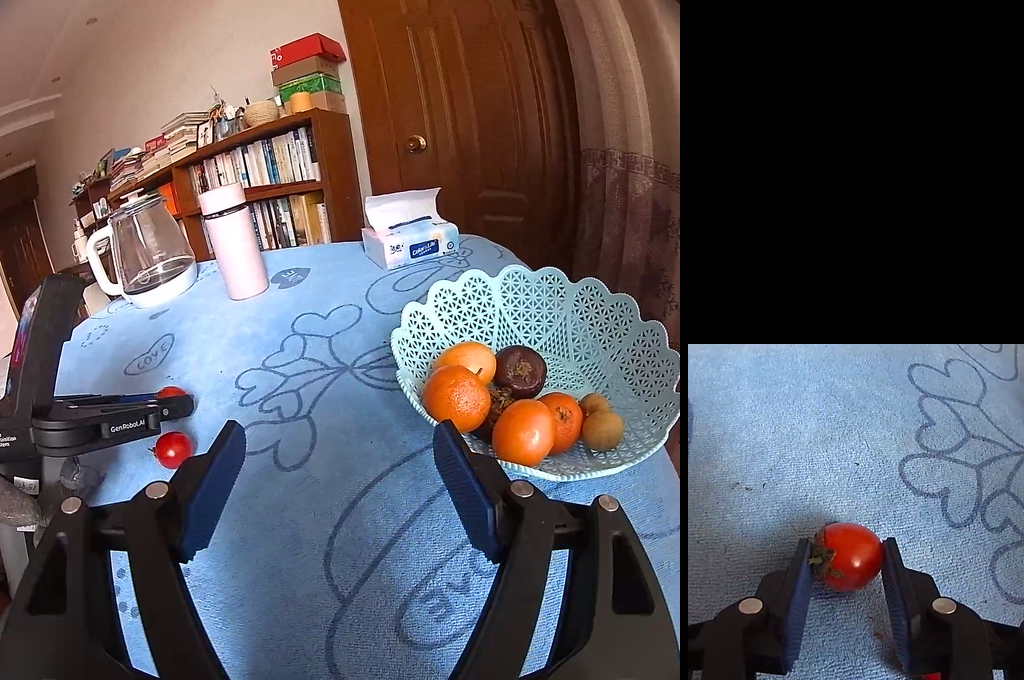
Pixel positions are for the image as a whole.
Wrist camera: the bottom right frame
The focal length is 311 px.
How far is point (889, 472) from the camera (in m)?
0.167
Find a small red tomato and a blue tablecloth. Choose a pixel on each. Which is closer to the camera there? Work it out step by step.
Small red tomato: at (850, 564), depth ≈ 10.6 cm
Blue tablecloth: at (760, 448), depth ≈ 16.5 cm
Depths: 10.6 < 16.5
Closer: small red tomato
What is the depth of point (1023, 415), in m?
0.221
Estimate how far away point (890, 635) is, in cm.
11.1
